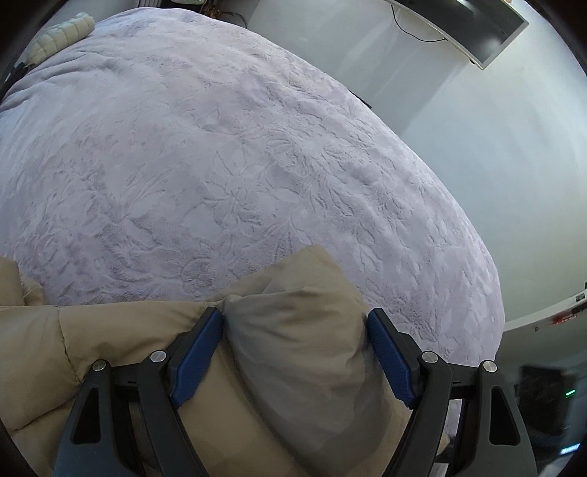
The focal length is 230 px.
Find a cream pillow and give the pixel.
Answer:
[62,33]

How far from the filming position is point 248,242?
0.184m

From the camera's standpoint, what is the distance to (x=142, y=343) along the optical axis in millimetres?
95

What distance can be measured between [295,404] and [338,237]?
16.1 centimetres

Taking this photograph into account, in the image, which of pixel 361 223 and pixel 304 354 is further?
pixel 361 223

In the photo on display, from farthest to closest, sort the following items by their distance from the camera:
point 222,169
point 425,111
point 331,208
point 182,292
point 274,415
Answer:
point 425,111, point 331,208, point 222,169, point 182,292, point 274,415

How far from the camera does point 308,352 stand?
10.4cm

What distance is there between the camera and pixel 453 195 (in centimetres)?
93.7

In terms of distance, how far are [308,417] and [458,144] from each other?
1187 millimetres

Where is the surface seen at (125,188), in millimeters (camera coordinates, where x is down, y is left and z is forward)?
(-56, 154, 158)

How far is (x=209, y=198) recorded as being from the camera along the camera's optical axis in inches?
7.28

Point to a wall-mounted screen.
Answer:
(469, 26)

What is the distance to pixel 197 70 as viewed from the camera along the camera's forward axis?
0.277 meters

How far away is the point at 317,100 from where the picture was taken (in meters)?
0.325

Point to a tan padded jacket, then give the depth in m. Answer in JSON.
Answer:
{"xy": [286, 352], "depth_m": 0.105}

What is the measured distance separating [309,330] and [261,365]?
1.24 inches

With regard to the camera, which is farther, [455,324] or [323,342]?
[455,324]

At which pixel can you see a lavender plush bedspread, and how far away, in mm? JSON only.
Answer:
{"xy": [219, 154], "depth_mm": 217}

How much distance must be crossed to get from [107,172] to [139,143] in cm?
5.6

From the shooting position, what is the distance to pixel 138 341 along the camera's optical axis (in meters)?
0.094

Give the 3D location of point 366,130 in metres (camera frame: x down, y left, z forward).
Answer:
(-0.206, -0.122, 0.336)
